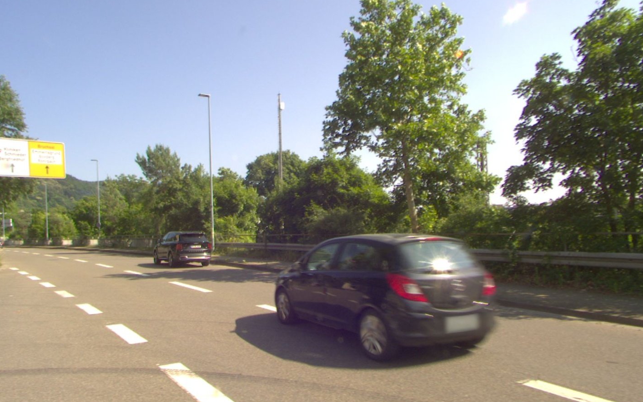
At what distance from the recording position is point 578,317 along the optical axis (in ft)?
26.8

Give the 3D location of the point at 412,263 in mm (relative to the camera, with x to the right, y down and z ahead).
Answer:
(1006, 667, 5046)

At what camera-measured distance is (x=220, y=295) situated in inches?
432

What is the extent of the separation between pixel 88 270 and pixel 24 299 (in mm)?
9527

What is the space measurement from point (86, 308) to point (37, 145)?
23469mm

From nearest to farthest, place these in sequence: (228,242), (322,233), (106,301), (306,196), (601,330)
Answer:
(601,330), (106,301), (322,233), (306,196), (228,242)

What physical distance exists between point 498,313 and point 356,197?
1701cm

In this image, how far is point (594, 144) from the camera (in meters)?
10.4

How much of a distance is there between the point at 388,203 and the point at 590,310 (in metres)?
14.7

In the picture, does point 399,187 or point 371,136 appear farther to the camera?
point 399,187

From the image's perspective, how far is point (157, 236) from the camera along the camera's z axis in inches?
1708

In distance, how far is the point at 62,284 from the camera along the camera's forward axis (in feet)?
43.3

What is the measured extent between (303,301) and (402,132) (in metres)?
9.60

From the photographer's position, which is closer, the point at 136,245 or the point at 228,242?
the point at 228,242

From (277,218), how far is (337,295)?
1987 cm

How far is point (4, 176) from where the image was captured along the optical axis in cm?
2641

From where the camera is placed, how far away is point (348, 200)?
71.7ft

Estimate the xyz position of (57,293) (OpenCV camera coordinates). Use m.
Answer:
(-6.94, 2.34, 11.03)

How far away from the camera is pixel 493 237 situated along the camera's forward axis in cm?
1374

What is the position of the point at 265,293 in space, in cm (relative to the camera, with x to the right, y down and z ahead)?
(-146, 230, 1130)

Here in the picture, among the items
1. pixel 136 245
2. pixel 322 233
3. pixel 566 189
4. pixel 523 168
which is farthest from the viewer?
pixel 136 245

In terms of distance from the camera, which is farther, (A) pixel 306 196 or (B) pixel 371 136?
(A) pixel 306 196

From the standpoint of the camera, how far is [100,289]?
39.6 ft
